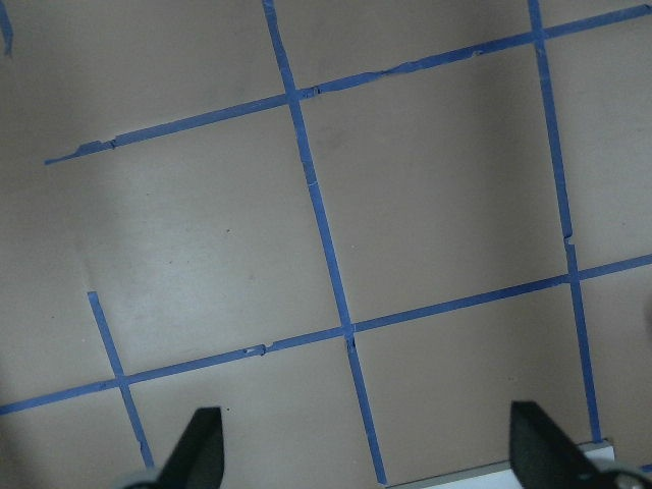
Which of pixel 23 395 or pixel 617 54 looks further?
pixel 23 395

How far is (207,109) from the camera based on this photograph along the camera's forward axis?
44.9 cm

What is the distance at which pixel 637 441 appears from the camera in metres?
0.53

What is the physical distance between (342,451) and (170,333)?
9.03 inches

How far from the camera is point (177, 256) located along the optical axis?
0.48m

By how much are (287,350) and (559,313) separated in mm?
288

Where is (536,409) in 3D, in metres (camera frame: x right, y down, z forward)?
(0.061, 0.047, 0.138)

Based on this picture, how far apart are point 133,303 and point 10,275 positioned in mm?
127

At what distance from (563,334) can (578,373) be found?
0.162ft

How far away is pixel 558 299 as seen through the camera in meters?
0.49

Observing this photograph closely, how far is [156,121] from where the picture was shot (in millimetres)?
451

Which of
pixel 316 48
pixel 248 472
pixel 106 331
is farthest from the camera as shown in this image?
pixel 248 472

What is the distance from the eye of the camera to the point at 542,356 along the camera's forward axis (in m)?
0.50

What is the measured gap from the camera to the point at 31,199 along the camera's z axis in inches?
18.30

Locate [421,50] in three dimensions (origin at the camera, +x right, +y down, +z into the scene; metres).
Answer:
(0.087, -0.182, 0.439)

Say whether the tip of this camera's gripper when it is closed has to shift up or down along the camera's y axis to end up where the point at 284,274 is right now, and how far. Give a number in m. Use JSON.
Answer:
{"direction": "up", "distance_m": 0.029}

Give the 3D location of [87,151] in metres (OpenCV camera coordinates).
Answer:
(-0.232, -0.092, 0.456)

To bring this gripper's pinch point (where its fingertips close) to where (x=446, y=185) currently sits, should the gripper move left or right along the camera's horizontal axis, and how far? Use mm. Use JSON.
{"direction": "right", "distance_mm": 105}

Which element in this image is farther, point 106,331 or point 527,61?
point 106,331

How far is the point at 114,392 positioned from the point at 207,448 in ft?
1.44

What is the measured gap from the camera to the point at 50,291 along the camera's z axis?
0.48 meters

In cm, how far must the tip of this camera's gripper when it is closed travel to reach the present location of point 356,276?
32.4

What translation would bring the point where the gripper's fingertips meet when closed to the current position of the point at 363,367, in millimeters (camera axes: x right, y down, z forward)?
(26, 71, 344)

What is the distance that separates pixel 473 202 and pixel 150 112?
0.32 meters

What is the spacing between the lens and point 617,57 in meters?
0.44

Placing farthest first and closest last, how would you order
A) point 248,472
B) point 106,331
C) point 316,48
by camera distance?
point 248,472 > point 106,331 > point 316,48

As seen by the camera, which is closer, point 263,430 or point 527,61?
point 527,61
